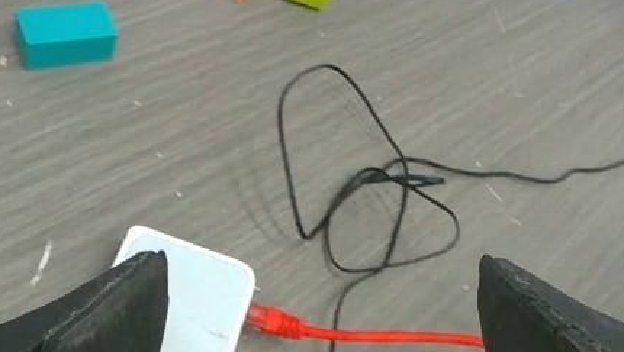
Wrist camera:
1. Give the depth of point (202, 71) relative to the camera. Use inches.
16.2 inches
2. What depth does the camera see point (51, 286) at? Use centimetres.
31.7 centimetres
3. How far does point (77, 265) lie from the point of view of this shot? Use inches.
12.8 inches
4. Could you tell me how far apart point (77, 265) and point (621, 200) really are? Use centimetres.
43.3 centimetres
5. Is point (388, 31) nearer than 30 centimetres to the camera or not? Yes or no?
no
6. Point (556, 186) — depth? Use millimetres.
498 millimetres
